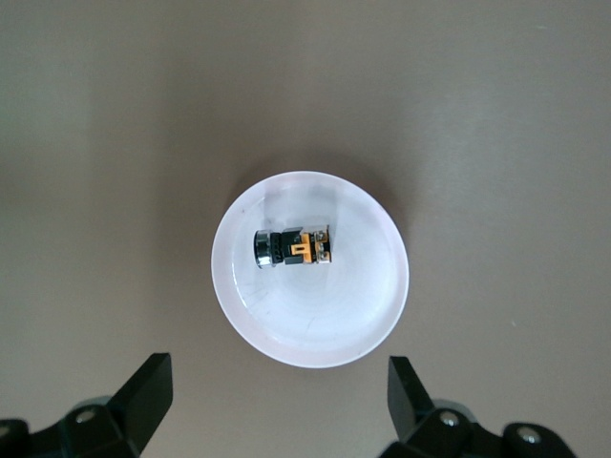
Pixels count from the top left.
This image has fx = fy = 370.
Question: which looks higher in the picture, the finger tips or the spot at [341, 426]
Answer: the finger tips

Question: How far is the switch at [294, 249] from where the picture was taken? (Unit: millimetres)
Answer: 315

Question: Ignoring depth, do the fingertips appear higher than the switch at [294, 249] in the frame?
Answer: no

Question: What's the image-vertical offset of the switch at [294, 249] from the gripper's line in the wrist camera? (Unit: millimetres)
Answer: up: 26

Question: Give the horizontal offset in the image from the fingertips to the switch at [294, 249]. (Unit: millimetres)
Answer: right: 1

